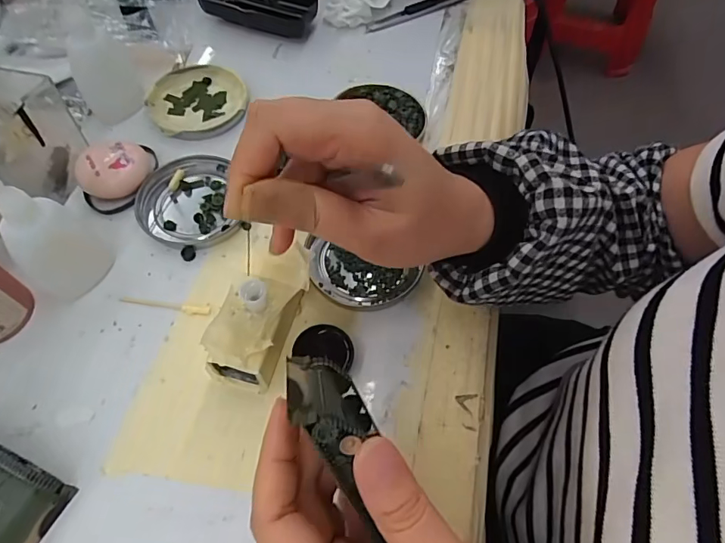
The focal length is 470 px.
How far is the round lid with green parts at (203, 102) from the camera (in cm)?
38.9
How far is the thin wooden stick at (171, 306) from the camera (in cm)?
29.8
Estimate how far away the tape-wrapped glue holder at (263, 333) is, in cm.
27.4
